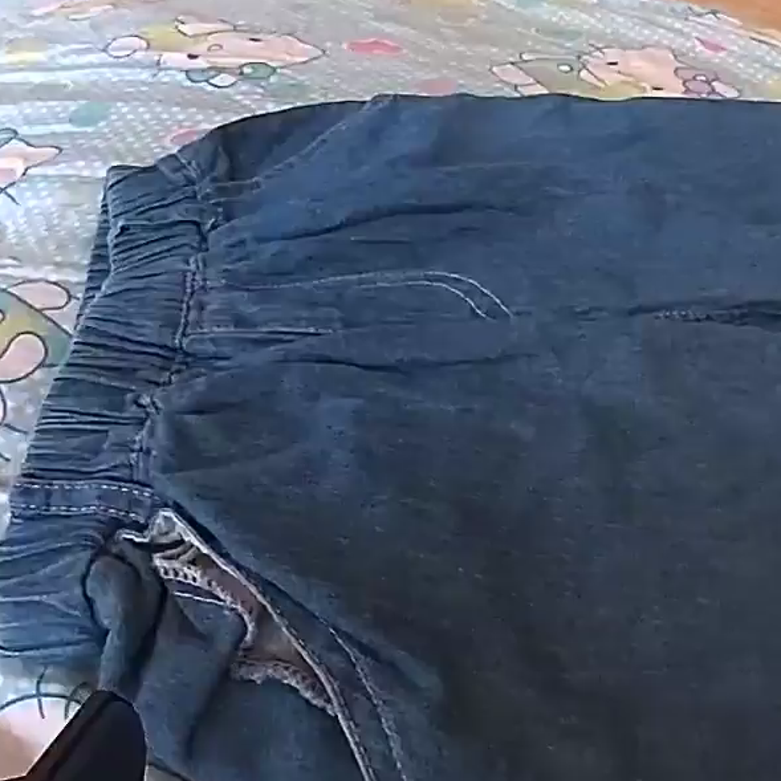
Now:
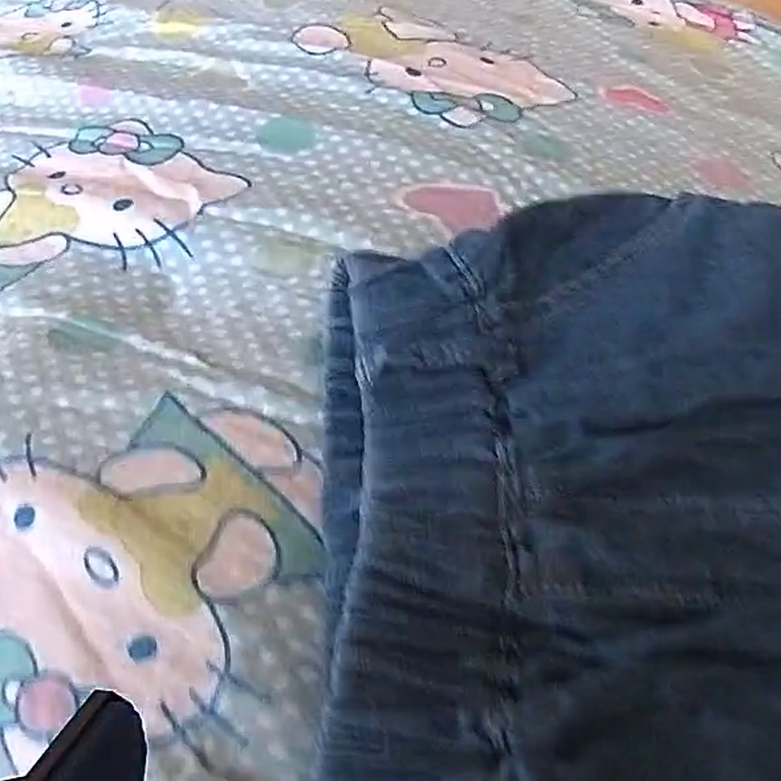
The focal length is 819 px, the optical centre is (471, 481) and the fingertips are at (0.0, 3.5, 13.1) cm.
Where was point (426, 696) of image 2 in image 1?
[107, 389]
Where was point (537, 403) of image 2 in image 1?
[226, 232]
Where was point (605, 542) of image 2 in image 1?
[256, 301]
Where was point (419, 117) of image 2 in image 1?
[191, 85]
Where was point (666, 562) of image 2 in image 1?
[306, 310]
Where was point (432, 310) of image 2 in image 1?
[162, 192]
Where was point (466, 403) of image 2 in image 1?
[179, 242]
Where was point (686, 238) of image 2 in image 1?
[371, 122]
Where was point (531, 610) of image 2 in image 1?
[193, 343]
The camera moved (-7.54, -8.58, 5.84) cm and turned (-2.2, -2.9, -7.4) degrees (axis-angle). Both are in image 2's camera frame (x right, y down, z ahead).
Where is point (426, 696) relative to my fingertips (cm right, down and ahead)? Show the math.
Same point in image 1: (107, 389)
Lens distortion: large, but it has little effect on this depth
With the camera's turn undone = (107, 389) rotated by (2.2, 2.9, 7.4) degrees = (170, 316)
Shift in y = 316 − 696 = -380 px
Pixels from centre = 316 − 481 = -165 px
Depth = (focal length × move down − pixels from centre × move ahead) / shift = (819 × (-8.58) − (-165) × 5.84) / (-380) = (-7027.02 − (-963.6)) / (-380) = -6063.42 / (-380) = 16.0 cm
Right of the camera = (x − centre x) × depth / focal length = (426 − 471) × 16.0 / 819 = -0.9 cm
Down from the camera = (y − centre y) × depth / focal length = (696 − 481) × 16.0 / 819 = 4.2 cm
Offset = (right, down, depth) − fingertips = (-0.9, 4.2, 16.0) − (0.0, 3.5, 13.1) = (-0.9, 0.7, 2.9) cm
Would closing now pinch that exact spot? no
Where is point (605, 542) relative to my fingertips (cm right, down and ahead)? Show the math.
Same point in image 1: (256, 301)
Lens distortion: small
With the camera's turn undone = (256, 301) rotated by (2.2, 2.9, 7.4) degrees = (325, 246)
Shift in y = 246 − 542 = -296 px
Pixels from centre = 246 − 481 = -235 px
Depth = (focal length × move down − pixels from centre × move ahead) / shift = (819 × (-8.58) − (-235) × 5.84) / (-296) = (-7027.02 − (-1372.4)) / (-296) = -5654.62 / (-296) = 19.1 cm
Right of the camera = (x − centre x) × depth / focal length = (605 − 471) × 19.1 / 819 = 3.1 cm
Down from the camera = (y − centre y) × depth / focal length = (542 − 481) × 19.1 / 819 = 1.4 cm
Offset = (right, down, depth) − fingertips = (3.1, 1.4, 19.1) − (0.0, 3.5, 13.1) = (3.1, -2.1, 6.0) cm
Would closing now pinch that exact spot? no
